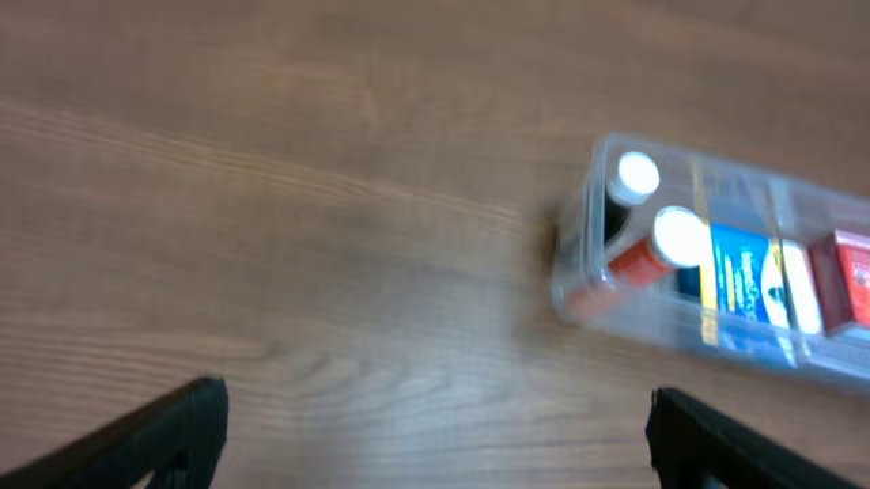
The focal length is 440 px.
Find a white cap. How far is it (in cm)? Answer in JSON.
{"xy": [632, 184], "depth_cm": 29.5}
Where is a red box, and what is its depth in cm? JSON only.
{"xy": [840, 251], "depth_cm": 36.1}
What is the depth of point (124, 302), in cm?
31.5
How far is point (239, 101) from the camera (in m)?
0.41
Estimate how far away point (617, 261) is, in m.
0.30
